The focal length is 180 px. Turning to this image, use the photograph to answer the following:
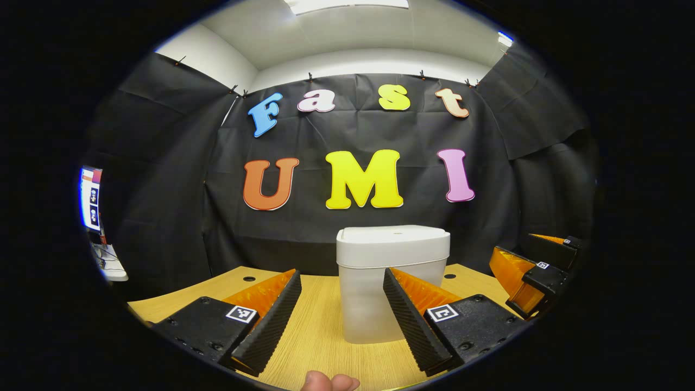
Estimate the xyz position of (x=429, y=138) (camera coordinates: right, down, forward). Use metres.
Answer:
(0.404, -0.329, 0.724)

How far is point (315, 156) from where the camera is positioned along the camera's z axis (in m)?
0.750

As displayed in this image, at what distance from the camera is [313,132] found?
0.774 m

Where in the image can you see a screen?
(89, 197)

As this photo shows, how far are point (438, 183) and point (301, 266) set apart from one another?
2.344ft

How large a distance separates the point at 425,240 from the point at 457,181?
623 mm

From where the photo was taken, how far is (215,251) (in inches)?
25.88

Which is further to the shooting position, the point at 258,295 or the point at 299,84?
the point at 299,84

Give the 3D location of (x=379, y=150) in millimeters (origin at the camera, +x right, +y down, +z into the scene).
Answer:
(149, -241, 733)

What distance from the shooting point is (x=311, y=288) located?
0.511 m

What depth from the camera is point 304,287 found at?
1.688ft

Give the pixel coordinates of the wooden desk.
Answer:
(320,336)

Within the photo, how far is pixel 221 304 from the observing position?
6.0 cm

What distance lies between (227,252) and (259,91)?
1.121 metres

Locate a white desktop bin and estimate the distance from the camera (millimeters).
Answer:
[365, 297], 211 millimeters

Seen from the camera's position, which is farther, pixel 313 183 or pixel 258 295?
pixel 313 183

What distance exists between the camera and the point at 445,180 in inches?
26.67

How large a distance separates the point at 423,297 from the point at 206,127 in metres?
1.122

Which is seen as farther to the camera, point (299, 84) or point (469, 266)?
point (299, 84)

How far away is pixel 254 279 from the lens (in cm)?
51.9
